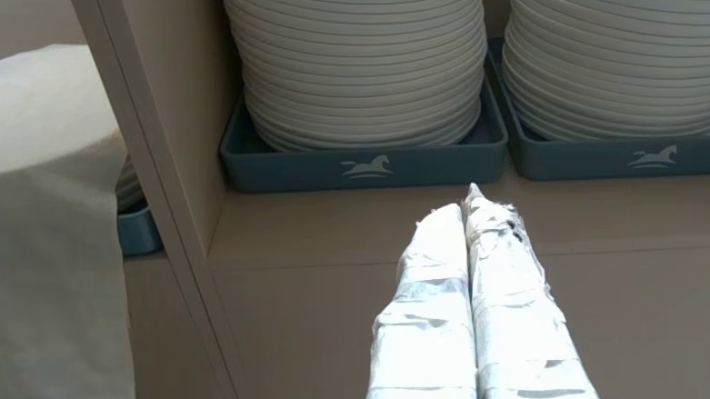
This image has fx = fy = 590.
Q1. Estimate the distance from the camera to the point at <393, 224>. Answer in inches. Answer in JSON.
A1. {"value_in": 20.0}

Q2. From the viewpoint of this shot, is the point at <347, 36> under 9 in away? Answer in JSON.
A2. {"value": false}

Q3. Depth of the point at <606, 370> from the viewer? Answer in inches. Answer in JSON.
A3. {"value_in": 22.2}

Q4. How distant is the point at <393, 224> from the point at <291, 24>? Answer in inches. Answer in JSON.
A4. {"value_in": 7.1}

Q5. Estimate the camera's range to the point at <655, 3>. Answer in inches. Answer in JSON.
A5. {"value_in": 17.7}

Q6. Tell me the distance between the point at <599, 74> and the point at <347, 36>. Answer in inches. Answer in JSON.
A6. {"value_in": 8.6}

Q7. depth of the point at <286, 362>
Answer in inches. Answer in JSON.
A7. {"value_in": 22.2}

